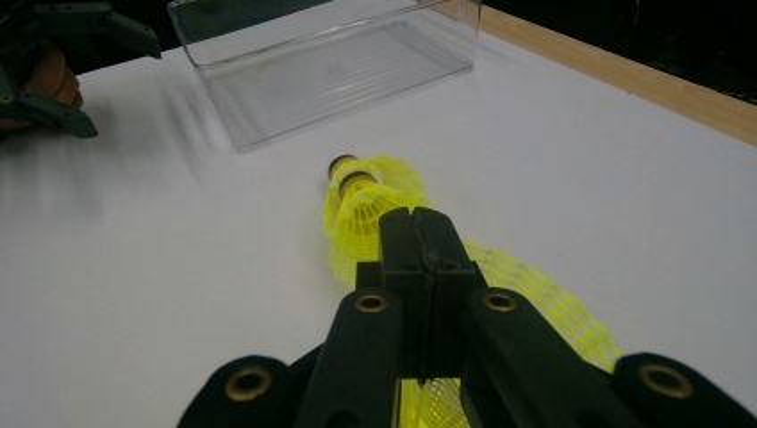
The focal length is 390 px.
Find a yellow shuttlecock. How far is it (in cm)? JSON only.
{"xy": [374, 186], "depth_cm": 22.3}
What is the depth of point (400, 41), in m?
0.332
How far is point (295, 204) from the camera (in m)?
0.282
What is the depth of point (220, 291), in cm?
23.5
